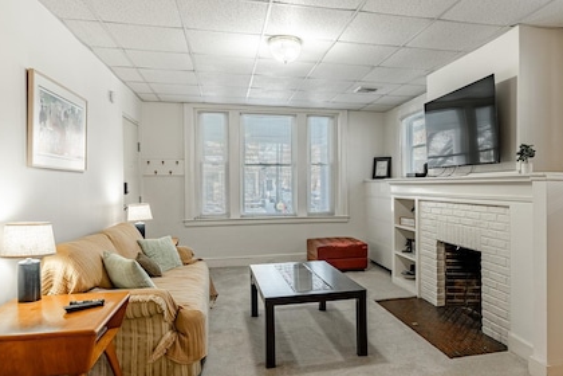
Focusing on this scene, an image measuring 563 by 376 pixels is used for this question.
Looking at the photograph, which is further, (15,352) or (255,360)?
(255,360)

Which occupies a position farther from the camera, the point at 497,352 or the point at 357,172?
the point at 357,172

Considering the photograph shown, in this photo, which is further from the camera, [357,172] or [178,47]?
[357,172]

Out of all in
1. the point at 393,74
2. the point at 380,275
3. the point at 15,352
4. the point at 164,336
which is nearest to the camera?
the point at 15,352

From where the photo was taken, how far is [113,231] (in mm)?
3850

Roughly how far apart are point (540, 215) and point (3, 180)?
319cm

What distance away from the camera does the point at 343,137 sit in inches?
258

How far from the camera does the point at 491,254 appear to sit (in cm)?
314

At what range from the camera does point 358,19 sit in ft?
9.81

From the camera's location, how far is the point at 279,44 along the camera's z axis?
132 inches

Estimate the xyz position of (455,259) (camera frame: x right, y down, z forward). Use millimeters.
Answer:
(1805, 744, 4009)

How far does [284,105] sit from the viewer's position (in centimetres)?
630

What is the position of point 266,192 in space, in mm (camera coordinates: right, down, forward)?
(-217, 76, 6515)

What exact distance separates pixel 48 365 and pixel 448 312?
326cm

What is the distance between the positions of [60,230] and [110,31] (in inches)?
63.1

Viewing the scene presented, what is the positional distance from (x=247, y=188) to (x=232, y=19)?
11.9ft

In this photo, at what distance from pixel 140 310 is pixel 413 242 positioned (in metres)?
3.46

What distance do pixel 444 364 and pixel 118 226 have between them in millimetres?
3181

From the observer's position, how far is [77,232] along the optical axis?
3582 millimetres

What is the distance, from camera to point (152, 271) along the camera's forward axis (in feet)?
12.3

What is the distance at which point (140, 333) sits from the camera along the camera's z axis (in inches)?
102

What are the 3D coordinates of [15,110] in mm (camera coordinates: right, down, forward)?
(-1545, -452, 2572)

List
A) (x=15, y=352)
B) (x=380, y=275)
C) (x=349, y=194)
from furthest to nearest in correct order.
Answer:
(x=349, y=194) → (x=380, y=275) → (x=15, y=352)
